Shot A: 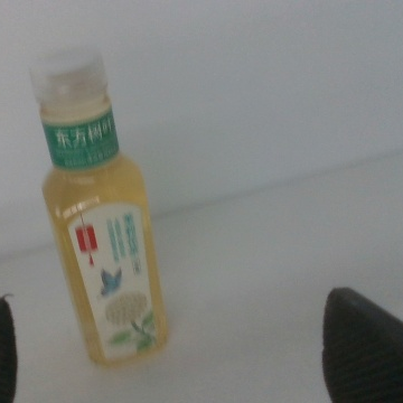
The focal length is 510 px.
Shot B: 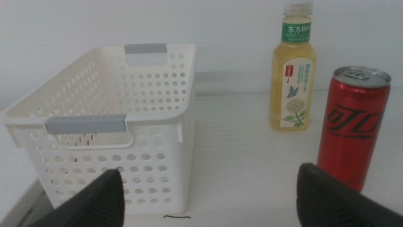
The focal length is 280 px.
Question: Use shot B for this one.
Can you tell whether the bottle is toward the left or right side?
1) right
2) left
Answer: 1

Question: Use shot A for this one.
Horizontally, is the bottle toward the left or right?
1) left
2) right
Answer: 1

